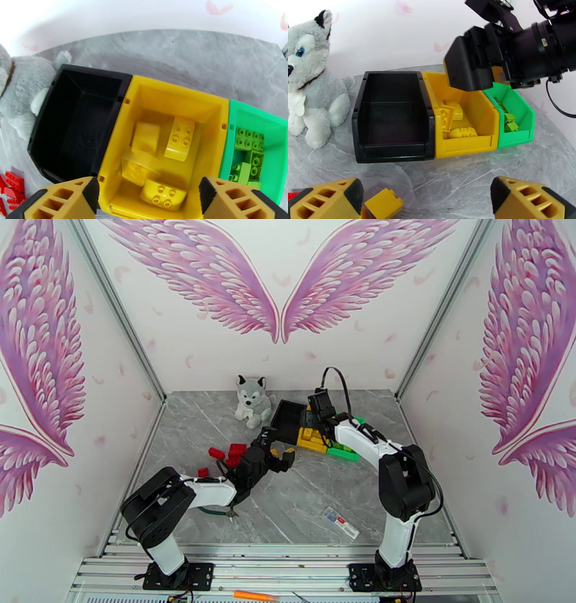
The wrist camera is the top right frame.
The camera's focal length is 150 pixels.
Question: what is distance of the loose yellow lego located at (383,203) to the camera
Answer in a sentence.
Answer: I'd estimate 15.7 centimetres.

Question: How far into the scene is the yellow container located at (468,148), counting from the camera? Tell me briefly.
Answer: 23.7 centimetres.

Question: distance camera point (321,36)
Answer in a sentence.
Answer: I'd say 15.6 centimetres.

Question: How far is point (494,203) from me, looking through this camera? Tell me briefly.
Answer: Close to 8.2 centimetres.

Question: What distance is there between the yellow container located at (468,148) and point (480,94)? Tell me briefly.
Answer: Somewhere around 11.7 centimetres.

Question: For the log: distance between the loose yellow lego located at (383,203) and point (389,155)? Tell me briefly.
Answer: Somewhere around 7.3 centimetres.

